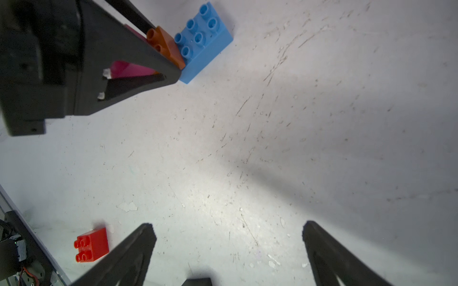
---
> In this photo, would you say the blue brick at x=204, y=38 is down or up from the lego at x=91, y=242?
Up
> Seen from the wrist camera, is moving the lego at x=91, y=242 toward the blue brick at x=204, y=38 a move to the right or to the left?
Right
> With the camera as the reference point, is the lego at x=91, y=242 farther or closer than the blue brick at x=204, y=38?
Farther
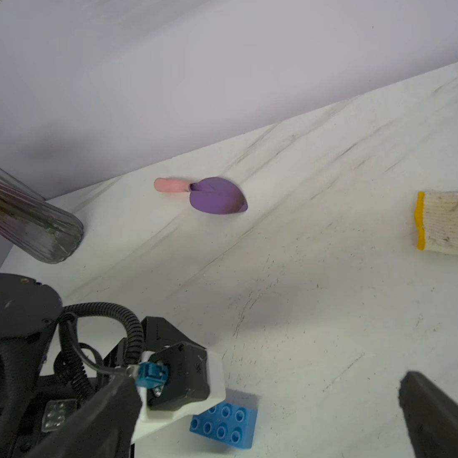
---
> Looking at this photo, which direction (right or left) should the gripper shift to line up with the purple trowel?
Left
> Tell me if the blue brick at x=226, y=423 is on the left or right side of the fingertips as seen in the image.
Left
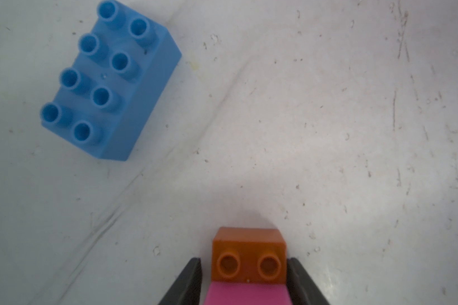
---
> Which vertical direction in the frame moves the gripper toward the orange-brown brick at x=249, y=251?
Up
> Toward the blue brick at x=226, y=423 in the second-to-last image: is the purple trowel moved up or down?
Down
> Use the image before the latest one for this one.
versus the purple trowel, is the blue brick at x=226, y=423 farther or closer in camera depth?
Closer
